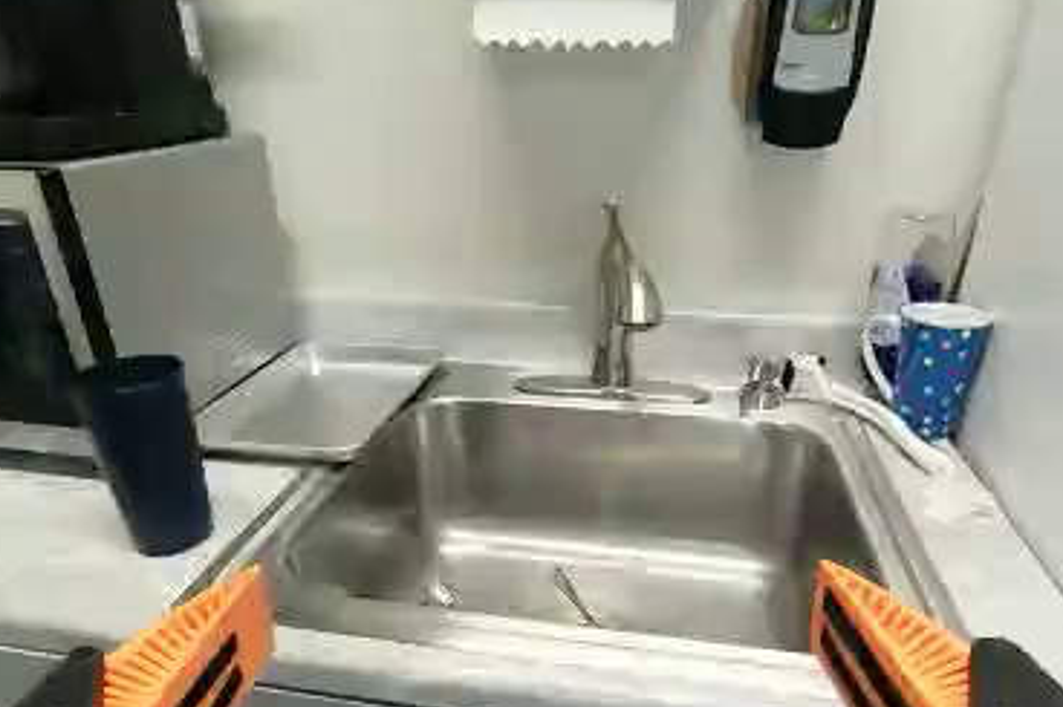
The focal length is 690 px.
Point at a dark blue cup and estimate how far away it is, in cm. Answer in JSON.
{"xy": [148, 457], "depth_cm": 57.6}
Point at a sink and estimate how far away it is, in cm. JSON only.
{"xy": [582, 517], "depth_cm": 93.8}
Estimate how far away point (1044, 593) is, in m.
0.554
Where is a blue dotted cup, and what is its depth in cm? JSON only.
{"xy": [940, 370], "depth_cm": 74.3}
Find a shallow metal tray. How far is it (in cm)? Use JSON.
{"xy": [322, 402], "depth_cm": 91.3}
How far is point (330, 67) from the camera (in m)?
0.910
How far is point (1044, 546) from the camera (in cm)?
59.1
